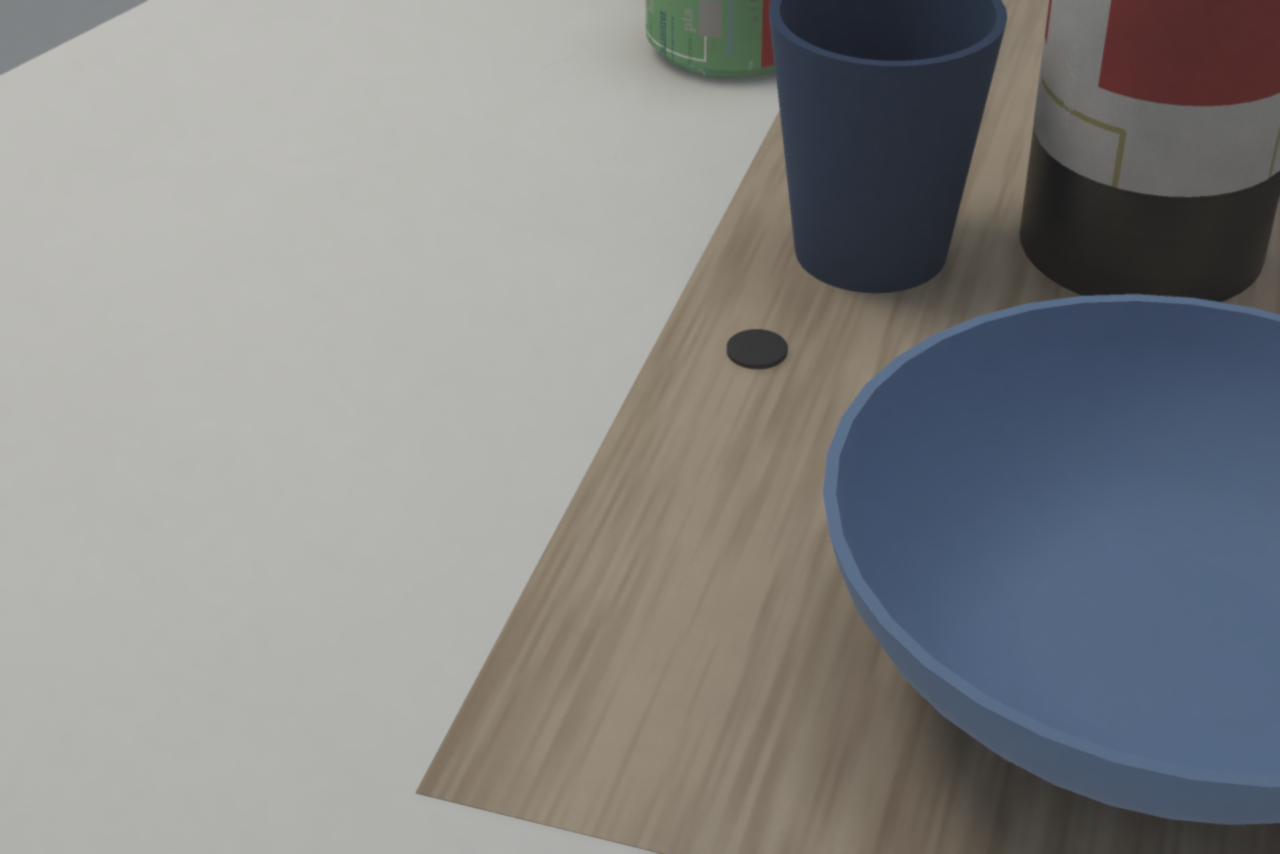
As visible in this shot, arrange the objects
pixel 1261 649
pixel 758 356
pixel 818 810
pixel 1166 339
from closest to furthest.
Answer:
pixel 818 810, pixel 1261 649, pixel 1166 339, pixel 758 356

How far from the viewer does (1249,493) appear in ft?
1.550

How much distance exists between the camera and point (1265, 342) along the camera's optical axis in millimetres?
472

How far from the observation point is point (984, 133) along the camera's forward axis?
64.3 cm

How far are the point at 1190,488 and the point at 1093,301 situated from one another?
0.179ft

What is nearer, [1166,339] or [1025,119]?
[1166,339]

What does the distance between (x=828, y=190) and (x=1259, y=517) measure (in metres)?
0.157

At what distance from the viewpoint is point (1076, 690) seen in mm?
430

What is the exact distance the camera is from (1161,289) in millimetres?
552

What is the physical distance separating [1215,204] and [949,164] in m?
0.077

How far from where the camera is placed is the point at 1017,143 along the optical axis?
0.637 m

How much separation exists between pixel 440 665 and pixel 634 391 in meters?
0.117

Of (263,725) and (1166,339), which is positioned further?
(1166,339)

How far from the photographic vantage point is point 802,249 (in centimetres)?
57.3

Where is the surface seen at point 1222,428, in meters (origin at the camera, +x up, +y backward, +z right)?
(0.000, -0.478, 0.151)

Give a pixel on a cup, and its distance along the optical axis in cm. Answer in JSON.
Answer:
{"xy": [880, 130], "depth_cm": 52.3}

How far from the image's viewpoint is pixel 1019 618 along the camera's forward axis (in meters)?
0.449

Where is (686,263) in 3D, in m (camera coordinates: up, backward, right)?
(0.052, -0.582, 0.015)
